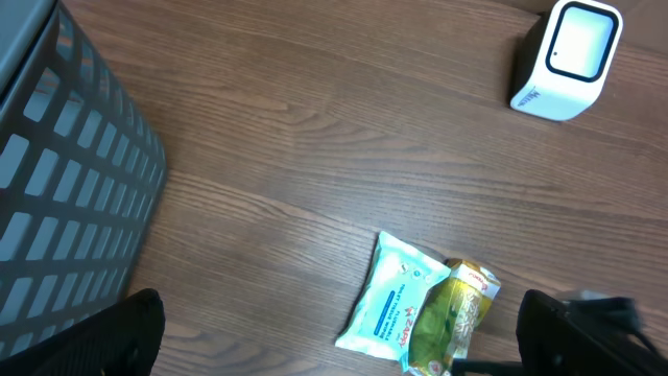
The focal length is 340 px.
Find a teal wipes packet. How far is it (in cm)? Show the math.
Position in the image: (404, 273)
Opposite edges: (373, 355), (416, 248)
Apparent size = √((416 - 373)² + (355 - 248)²) = 115 px
Real size ≈ 12.3 cm
Distance = focal length × real size / apparent size = 340 × 12.3 / 115 = 36.4 cm
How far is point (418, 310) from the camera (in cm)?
36.8
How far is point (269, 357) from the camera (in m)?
0.37
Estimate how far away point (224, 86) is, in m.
0.43
